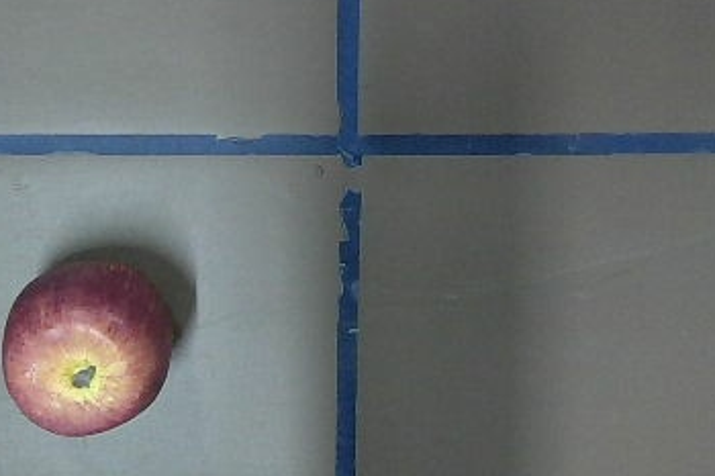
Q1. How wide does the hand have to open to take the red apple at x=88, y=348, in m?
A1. ~0.072 metres.

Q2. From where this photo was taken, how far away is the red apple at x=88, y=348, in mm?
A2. ~400 millimetres.

